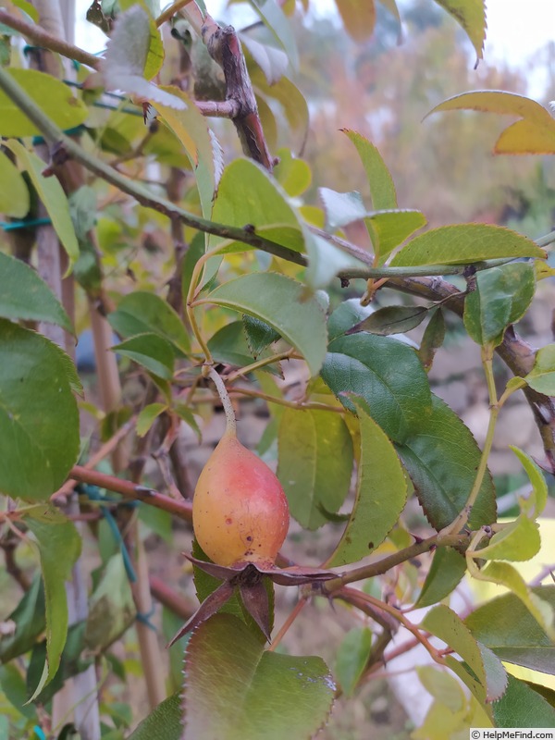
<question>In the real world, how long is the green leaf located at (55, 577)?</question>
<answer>The longest side of the green leaf located at (55, 577) is approximately 4.8 cm.</answer>
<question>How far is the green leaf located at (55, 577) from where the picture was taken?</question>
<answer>The camera depth at the green leaf located at (55, 577) is 20.0 cm.</answer>
